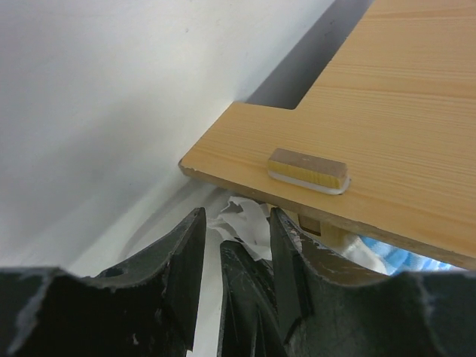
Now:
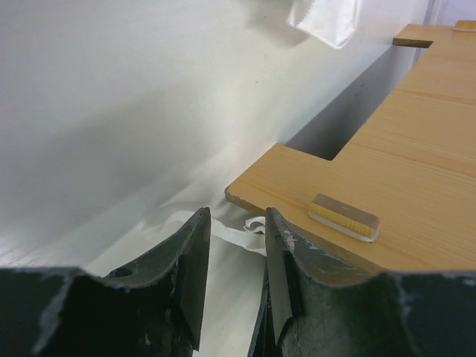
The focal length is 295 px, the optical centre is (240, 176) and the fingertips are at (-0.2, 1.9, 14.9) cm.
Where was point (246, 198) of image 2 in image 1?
[200, 169]
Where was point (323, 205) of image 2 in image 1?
[281, 161]
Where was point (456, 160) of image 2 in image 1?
[437, 81]
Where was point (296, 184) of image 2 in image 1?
[254, 142]
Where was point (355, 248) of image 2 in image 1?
[323, 204]
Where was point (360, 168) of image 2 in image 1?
[325, 111]
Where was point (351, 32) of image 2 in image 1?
out of view
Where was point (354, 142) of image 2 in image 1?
[318, 84]
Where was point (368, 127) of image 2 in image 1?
[334, 64]
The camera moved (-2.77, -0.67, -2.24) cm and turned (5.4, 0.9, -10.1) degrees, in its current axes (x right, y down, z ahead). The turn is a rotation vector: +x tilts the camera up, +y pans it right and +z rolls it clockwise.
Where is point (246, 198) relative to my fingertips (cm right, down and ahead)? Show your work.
Match in image 1: (200, 169)
Lens distortion: small
With the camera's turn undone = (200, 169) rotated by (-5.4, -0.9, 10.1) degrees = (195, 189)
Parallax in x = 195 - 246 = -51 px
Pixels from centre = 195 - 240 = -45 px
Depth = (focal length * move right - pixels from centre * move ahead) / parallax = (295 * (-2.77) - (-45) * (-2.24)) / (-51) = (-817.15 - 100.8) / (-51) = -917.95 / (-51) = 18.0 cm
Right of the camera = (x - centre x) * depth / focal length = (246 - 240) * 18.0 / 295 = 0.4 cm
Down from the camera = (y - centre y) * depth / focal length = (198 - 176) * 18.0 / 295 = 1.3 cm
Offset = (right, down, depth) - fingertips = (0.4, 1.3, 18.0) - (-0.2, 1.9, 14.9) = (0.6, -0.6, 3.1) cm
If I closed now, would that point be between the fingertips? no
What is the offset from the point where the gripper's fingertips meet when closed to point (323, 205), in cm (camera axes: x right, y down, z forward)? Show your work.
Match in image 1: (281, 161)
Lens distortion: small
With the camera's turn undone = (281, 161) rotated by (-5.4, -0.9, 10.1) degrees = (276, 196)
Parallax in x = 276 - 323 = -47 px
Pixels from centre = 276 - 240 = 36 px
Depth = (focal length * move right - pixels from centre * move ahead) / parallax = (295 * (-2.77) - 36 * (-2.24)) / (-47) = (-817.15 - (-80.64)) / (-47) = -736.51 / (-47) = 15.7 cm
Right of the camera = (x - centre x) * depth / focal length = (323 - 240) * 15.7 / 295 = 4.4 cm
Down from the camera = (y - centre y) * depth / focal length = (205 - 176) * 15.7 / 295 = 1.5 cm
Offset = (right, down, depth) - fingertips = (4.4, 1.5, 15.7) - (-0.2, 1.9, 14.9) = (4.6, -0.4, 0.8) cm
If I closed now, would that point be between the fingertips? maybe
